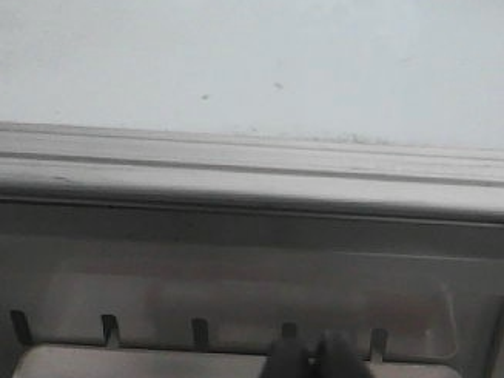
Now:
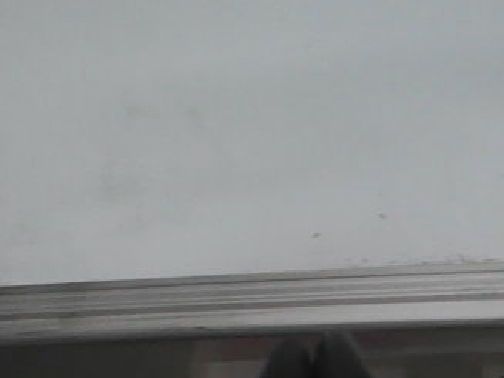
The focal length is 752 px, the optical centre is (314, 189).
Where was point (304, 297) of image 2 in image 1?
[183, 158]
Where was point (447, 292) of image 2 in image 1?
[337, 169]
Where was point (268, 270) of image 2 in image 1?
[147, 128]
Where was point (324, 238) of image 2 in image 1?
[213, 102]
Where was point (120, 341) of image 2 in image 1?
out of view
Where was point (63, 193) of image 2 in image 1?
out of view
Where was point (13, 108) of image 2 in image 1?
out of view
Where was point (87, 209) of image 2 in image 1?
out of view
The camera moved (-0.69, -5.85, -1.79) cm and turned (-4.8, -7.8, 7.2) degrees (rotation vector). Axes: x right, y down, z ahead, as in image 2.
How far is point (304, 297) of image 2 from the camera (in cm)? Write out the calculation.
Same point in image 1: (183, 158)
Lens distortion: small
Without the rotation = (183, 158) rotated by (4.8, 7.8, -7.2) degrees = (279, 106)
Disparity in y = 106 - 297 = -191 px
Pixels from centre = 106 - 189 = -83 px
Depth = (focal length * move down - pixels from centre * move ahead) / disparity = (752 * (-5.85) - (-83) * (-1.79)) / (-191) = (-4399.2 - 148.57) / (-191) = -4547.77 / (-191) = 23.8 cm
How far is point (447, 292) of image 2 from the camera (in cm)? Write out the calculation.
Same point in image 1: (337, 169)
Lens distortion: small
Without the rotation = (337, 169) rotated by (4.8, 7.8, -7.2) degrees = (434, 96)
Disparity in y = 96 - 292 = -196 px
Pixels from centre = 96 - 189 = -93 px
Depth = (focal length * move down - pixels from centre * move ahead) / disparity = (752 * (-5.85) - (-93) * (-1.79)) / (-196) = (-4399.2 - 166.47) / (-196) = -4565.67 / (-196) = 23.3 cm
